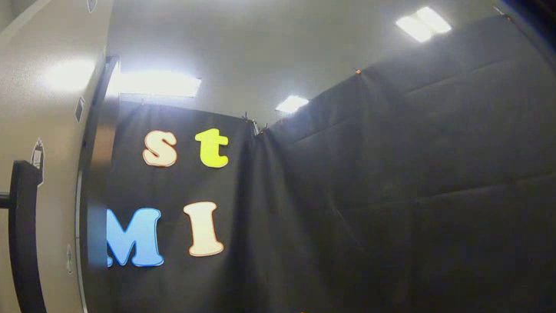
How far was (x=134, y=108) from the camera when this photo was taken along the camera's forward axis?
1280 millimetres

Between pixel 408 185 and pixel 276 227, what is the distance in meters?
0.59

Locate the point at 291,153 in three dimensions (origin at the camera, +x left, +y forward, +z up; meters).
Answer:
(-0.063, 1.146, 0.018)

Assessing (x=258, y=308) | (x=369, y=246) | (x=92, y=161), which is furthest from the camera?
(x=258, y=308)

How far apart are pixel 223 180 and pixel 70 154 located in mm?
973

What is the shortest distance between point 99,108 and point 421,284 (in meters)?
0.86

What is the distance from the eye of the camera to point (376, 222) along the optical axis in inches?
26.23

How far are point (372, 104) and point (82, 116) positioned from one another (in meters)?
0.85

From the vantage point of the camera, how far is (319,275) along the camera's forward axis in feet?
2.47

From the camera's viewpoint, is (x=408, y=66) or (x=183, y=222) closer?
(x=408, y=66)

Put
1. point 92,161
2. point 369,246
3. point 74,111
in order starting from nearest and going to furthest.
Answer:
point 74,111 < point 92,161 < point 369,246

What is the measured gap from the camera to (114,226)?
0.80 metres

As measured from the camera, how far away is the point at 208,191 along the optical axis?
45.03 inches

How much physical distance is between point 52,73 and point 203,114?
1.36m

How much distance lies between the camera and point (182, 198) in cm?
105.4

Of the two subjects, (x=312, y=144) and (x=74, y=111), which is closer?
(x=74, y=111)

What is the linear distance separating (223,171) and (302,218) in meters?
0.54

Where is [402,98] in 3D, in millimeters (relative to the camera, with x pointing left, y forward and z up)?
(-424, 737, 241)

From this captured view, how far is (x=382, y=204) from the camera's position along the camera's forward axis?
675mm

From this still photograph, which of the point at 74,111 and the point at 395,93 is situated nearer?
the point at 74,111

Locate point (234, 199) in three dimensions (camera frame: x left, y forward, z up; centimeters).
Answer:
(21.2, 117.1, -23.8)

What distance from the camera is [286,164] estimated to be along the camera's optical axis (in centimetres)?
114.1

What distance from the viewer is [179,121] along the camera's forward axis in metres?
1.37
